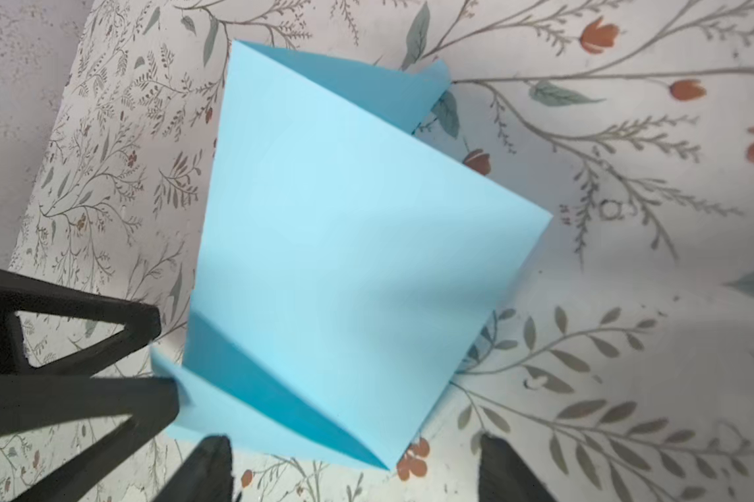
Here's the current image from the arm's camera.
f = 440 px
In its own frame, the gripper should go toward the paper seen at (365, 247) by 4 millimetres to the right and 20 millimetres up.
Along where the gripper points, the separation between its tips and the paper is 50 millimetres.
